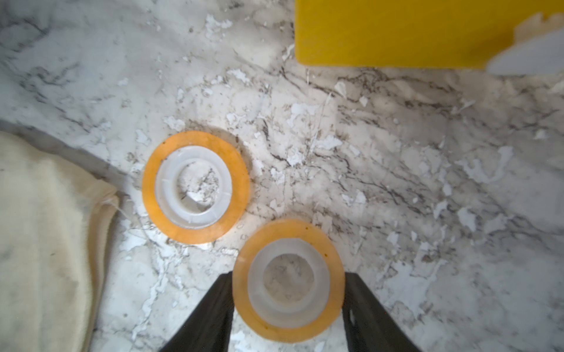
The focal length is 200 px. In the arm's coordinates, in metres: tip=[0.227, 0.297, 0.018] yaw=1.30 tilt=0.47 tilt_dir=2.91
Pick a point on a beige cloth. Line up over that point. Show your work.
Beige cloth: at (57, 210)
Where the gripper would land: (284, 275)
Error right in the image ≈ -0.110 m
Error up in the image ≈ 0.034 m
Image right, in the arm's axes = (cos(yaw), sin(yaw)) = (cos(1.30), sin(1.30)) = (0.267, 0.964)
Image up, in the arm's axes = (-sin(yaw), cos(yaw)) = (-0.964, 0.267)
Move = error right · image right + error up · image up = -0.110 · (0.267, 0.964) + 0.034 · (-0.964, 0.267) = (-0.062, -0.097) m
New position = tip + move = (0.227, 0.297) + (-0.062, -0.097) = (0.165, 0.200) m
Distance to move = √((-0.062)² + (-0.097)²) = 0.115 m
Already lined up (within 0.02 m)? 0.115 ≥ 0.02, so no
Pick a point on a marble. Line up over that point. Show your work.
Marble: at (418, 160)
Where the gripper would land: (284, 275)
Error right in the image ≈ 0.069 m
Error up in the image ≈ 0.058 m
Image right, in the arm's axes = (cos(yaw), sin(yaw)) = (cos(1.30), sin(1.30)) = (0.267, 0.964)
Image up, in the arm's axes = (-sin(yaw), cos(yaw)) = (-0.964, 0.267)
Move = error right · image right + error up · image up = 0.069 · (0.267, 0.964) + 0.058 · (-0.964, 0.267) = (-0.037, 0.082) m
New position = tip + move = (0.227, 0.297) + (-0.037, 0.082) = (0.190, 0.379) m
Distance to move = √((-0.037)² + 0.082²) = 0.090 m
Already lined up (within 0.02 m)? 0.090 ≥ 0.02, so no
